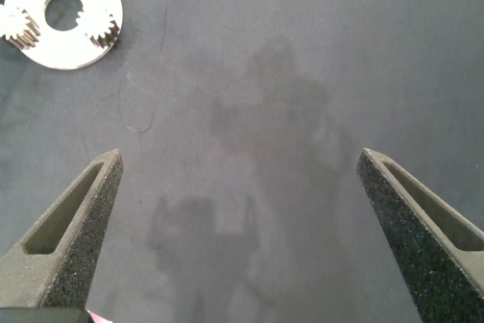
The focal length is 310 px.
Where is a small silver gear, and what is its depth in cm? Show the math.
Position in the image: (97, 23)
Edge pixels: (85, 33), (113, 17)
Apparent size = √((113 − 85)² + (33 − 17)²) = 32 px
True size ≈ 3.6 cm
Distance = focal length × true size ÷ apparent size = 310 × 3.6 ÷ 32 = 34.9 cm
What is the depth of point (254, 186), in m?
0.39
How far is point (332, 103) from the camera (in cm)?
39.6
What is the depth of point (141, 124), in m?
0.38
